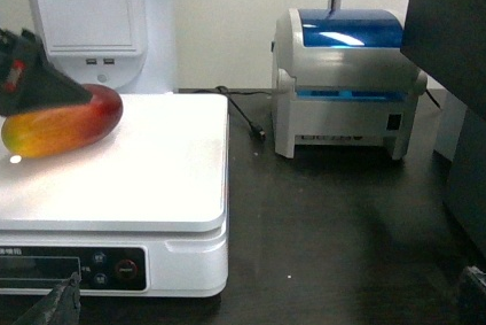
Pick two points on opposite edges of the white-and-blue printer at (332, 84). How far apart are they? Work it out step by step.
Actual size ≈ 18.6 cm
Endpoints: (273, 83), (426, 86)
Size in the image = sqrt((426 - 273)^2 + (86 - 83)^2) = 153 px
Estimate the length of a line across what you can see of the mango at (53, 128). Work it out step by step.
Actual size ≈ 11.1 cm
Endpoints: (6, 147), (121, 102)
Size in the image = sqrt((121 - 6)^2 + (147 - 102)^2) = 123 px
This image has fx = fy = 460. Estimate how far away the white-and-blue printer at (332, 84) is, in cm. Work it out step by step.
Depth = focal length * actual size / size in the image = 460 * 18.6 / 153 = 55.9 cm
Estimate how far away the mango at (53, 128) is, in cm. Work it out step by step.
Depth = focal length * actual size / size in the image = 460 * 11.1 / 123 = 41.5 cm
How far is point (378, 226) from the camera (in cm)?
48.4
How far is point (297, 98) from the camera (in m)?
0.574
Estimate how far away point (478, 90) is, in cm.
32.7
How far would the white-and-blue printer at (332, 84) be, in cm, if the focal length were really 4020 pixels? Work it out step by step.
Depth = focal length * actual size / size in the image = 4020 * 18.6 / 153 = 488.7 cm
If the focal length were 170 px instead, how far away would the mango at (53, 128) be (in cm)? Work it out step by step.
Depth = focal length * actual size / size in the image = 170 * 11.1 / 123 = 15.3 cm
